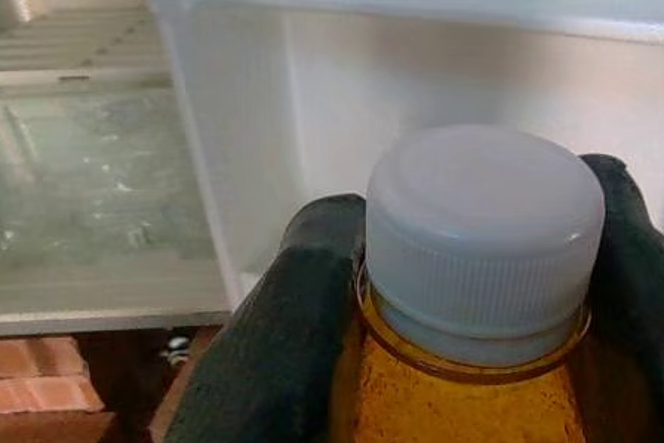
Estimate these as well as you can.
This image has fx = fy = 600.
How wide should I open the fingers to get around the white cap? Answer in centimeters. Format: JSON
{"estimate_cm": 2.7}
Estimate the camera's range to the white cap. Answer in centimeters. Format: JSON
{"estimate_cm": 6.3}
